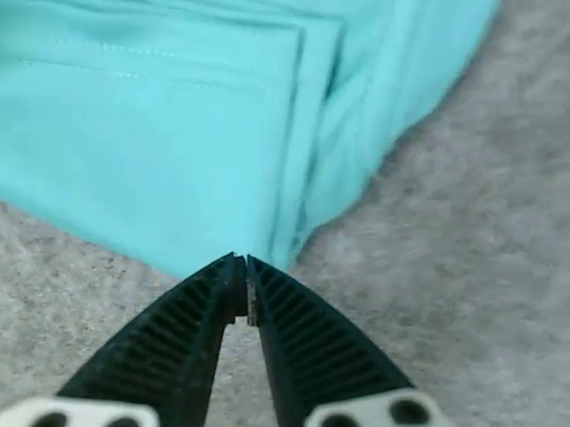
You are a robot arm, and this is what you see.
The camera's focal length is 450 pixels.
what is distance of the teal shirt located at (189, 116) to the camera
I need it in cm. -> 14.0 centimeters
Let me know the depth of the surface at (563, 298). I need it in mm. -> 185 millimeters
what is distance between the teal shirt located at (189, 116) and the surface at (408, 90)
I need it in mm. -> 68 millimeters
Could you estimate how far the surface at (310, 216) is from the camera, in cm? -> 15.4 centimeters
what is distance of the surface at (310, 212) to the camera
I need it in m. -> 0.153 meters
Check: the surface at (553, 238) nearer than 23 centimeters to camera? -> Yes
